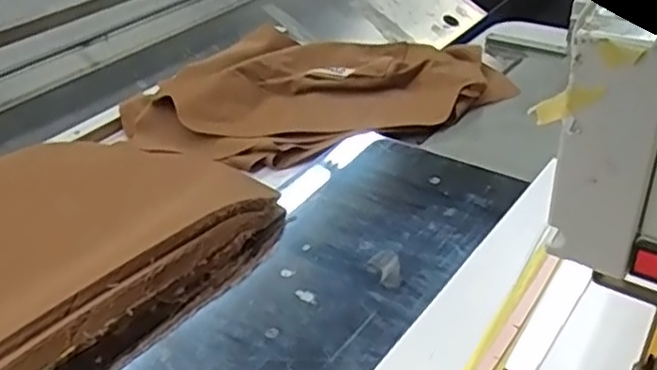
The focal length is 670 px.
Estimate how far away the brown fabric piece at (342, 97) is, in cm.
80.3
